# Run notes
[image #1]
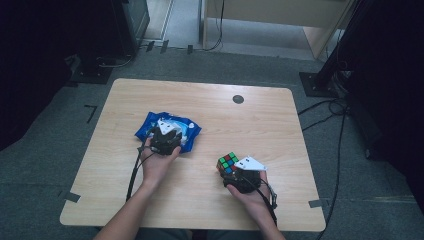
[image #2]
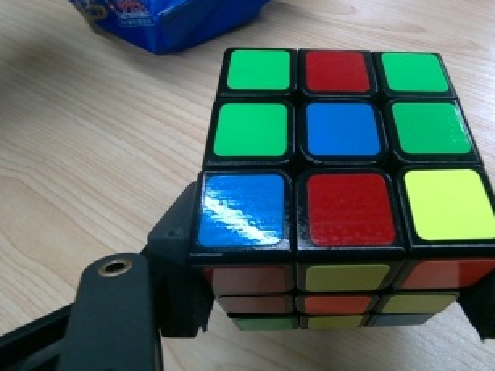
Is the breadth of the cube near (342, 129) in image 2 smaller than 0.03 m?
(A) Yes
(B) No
B
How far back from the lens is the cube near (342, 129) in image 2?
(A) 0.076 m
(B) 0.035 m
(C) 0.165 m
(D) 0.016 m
A
